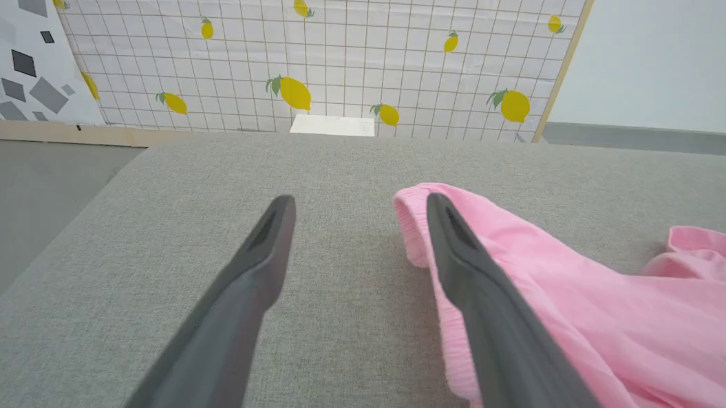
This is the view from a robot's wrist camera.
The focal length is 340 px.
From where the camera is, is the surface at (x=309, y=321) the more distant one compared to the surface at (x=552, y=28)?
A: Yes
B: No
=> B
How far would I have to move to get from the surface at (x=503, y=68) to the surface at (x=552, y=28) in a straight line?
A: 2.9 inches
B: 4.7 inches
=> B
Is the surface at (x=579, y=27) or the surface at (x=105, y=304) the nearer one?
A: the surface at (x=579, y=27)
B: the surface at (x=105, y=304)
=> B
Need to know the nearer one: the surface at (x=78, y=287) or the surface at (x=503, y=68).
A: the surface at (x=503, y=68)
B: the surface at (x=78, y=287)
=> B
